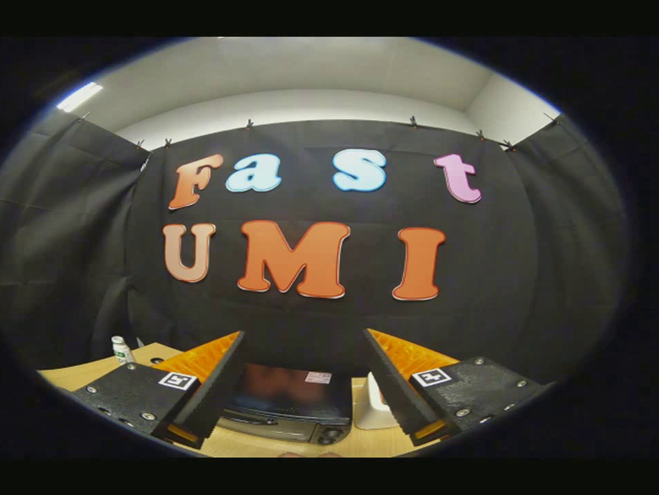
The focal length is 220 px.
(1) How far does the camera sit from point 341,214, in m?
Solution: 0.776
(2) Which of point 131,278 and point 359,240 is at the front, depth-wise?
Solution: point 359,240
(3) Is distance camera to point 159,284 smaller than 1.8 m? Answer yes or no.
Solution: Yes
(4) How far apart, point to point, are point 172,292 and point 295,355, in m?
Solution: 0.666
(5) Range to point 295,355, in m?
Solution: 0.748
